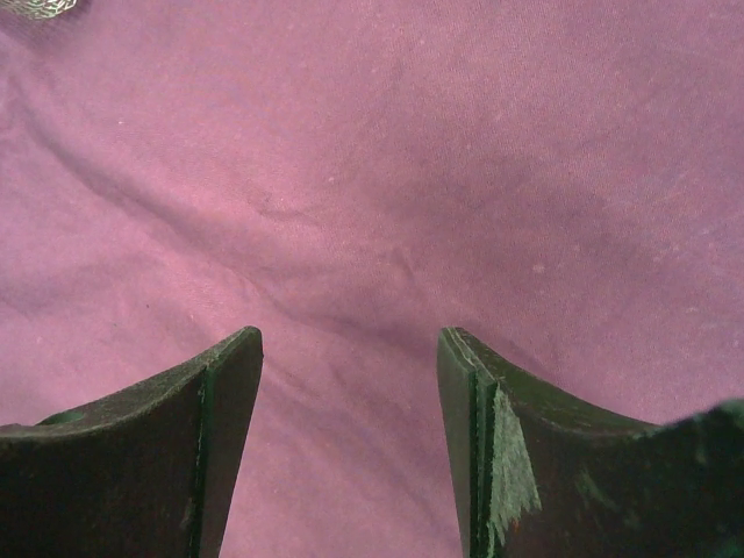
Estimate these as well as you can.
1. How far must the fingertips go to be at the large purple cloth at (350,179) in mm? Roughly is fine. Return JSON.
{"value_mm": 83}
